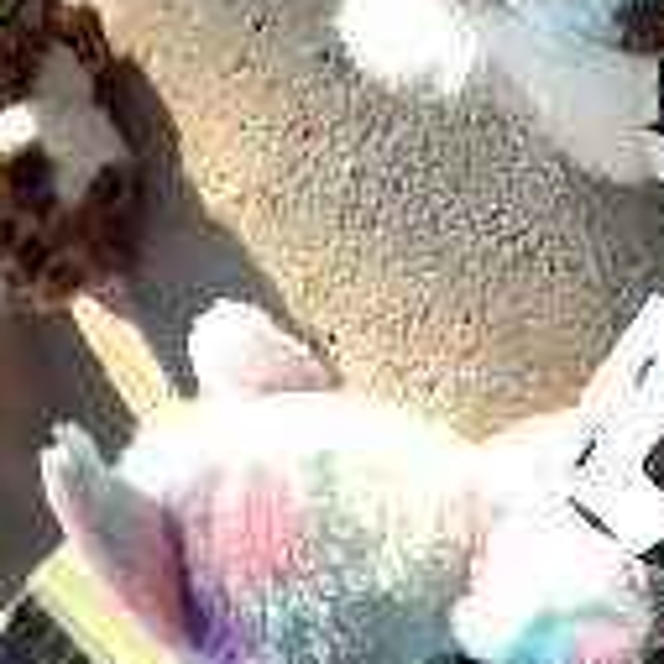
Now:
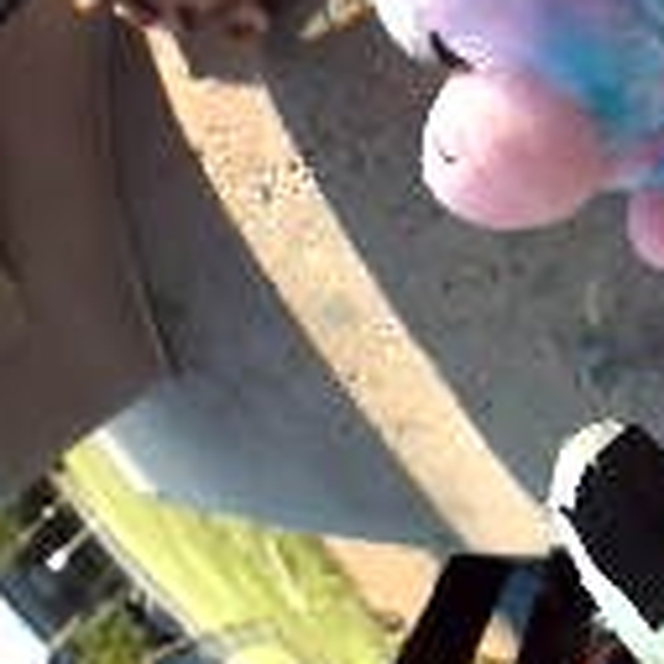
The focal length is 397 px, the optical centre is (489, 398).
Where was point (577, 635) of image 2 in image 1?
out of view
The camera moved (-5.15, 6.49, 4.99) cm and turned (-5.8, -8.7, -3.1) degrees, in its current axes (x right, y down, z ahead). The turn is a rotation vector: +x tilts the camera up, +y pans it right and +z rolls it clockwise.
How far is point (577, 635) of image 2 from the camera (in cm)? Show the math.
Same point in image 1: out of view, so can't triangulate
Estimated depth ≈ 38.2 cm
